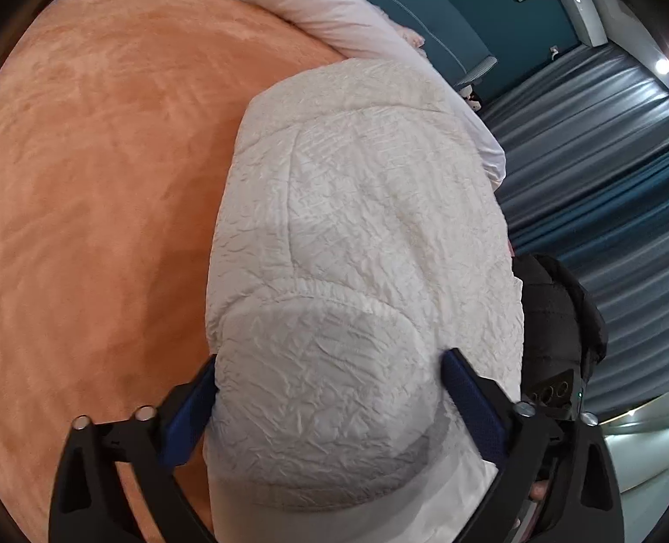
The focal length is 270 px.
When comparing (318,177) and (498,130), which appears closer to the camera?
(318,177)

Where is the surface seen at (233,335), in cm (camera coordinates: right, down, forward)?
(-3.7, 2.3, 9.1)

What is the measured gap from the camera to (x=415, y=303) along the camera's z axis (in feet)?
0.336

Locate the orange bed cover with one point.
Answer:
(97,185)

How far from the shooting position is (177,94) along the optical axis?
7.31 inches

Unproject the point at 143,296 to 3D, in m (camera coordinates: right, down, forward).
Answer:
(-0.109, 0.013, 0.124)

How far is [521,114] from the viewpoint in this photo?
1.322m

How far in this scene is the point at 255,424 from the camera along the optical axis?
0.078 metres

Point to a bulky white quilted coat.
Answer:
[356, 232]

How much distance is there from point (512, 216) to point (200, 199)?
1682 mm

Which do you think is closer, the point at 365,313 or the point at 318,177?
the point at 365,313

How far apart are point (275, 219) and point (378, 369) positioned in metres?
0.071

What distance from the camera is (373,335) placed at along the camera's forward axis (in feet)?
0.291

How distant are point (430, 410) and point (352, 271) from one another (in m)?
0.063

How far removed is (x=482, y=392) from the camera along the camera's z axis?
0.073 m

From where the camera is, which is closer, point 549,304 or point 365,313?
point 365,313

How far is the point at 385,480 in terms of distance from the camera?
0.074m

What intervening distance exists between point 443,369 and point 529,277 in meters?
0.568

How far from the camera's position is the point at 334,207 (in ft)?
0.365
